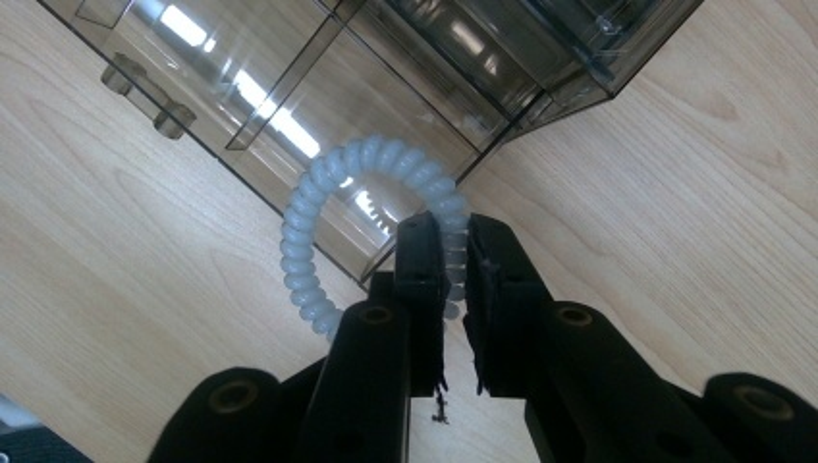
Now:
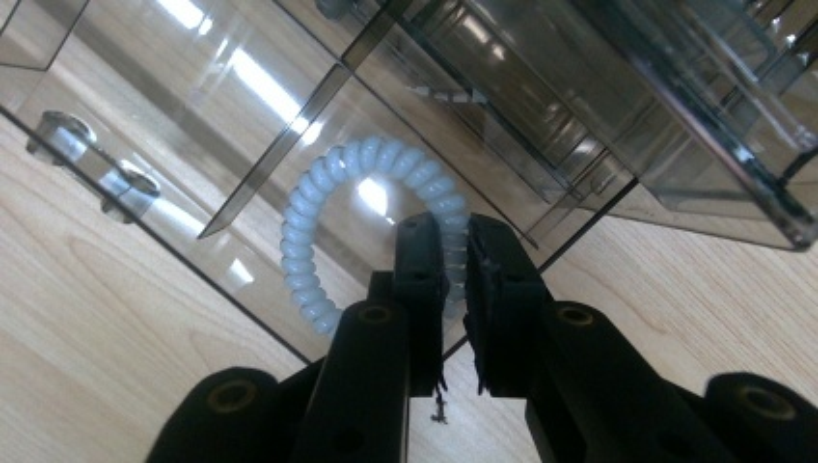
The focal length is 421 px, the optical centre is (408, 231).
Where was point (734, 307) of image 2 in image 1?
[658, 233]
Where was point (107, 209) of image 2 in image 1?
[162, 121]
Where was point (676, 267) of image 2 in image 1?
[608, 198]
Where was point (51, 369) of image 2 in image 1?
[96, 280]
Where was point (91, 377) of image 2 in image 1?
[129, 287]
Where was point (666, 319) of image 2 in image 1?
[602, 242]
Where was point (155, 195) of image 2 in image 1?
[193, 118]
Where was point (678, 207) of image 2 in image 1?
[561, 98]
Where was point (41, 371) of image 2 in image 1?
[89, 282]
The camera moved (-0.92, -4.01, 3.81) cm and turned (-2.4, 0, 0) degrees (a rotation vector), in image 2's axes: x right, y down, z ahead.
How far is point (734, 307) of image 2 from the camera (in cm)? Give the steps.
In image 1: (658, 233)
Lens distortion: small
With the camera's turn undone = (658, 233) rotated by (2.4, 0, 0) degrees = (658, 215)
Shift in y = 215 - 307 = -92 px
Pixels from centre = 215 - 231 = -16 px
Depth = (focal length * move down - pixels from centre * move ahead) / shift = (421 * (-4.01) - (-16) * 3.81) / (-92) = (-1688.21 - (-60.96)) / (-92) = -1627.25 / (-92) = 17.7 cm
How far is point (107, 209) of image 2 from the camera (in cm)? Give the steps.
In image 1: (162, 121)
Lens distortion: small
With the camera's turn undone = (162, 121) rotated by (2.4, 0, 0) degrees = (159, 102)
Shift in y = 102 - 209 = -107 px
Pixels from centre = 102 - 231 = -129 px
Depth = (focal length * move down - pixels from centre * move ahead) / shift = (421 * (-4.01) - (-129) * 3.81) / (-107) = (-1688.21 - (-491.49)) / (-107) = -1196.72 / (-107) = 11.2 cm
